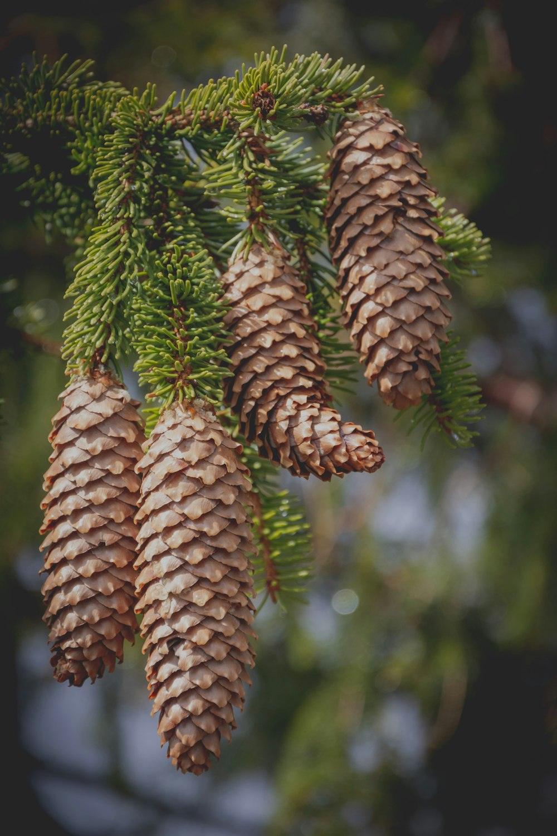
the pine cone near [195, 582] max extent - 12.1 centimetres
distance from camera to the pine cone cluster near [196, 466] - 31.3 centimetres
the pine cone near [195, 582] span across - 3.7 centimetres
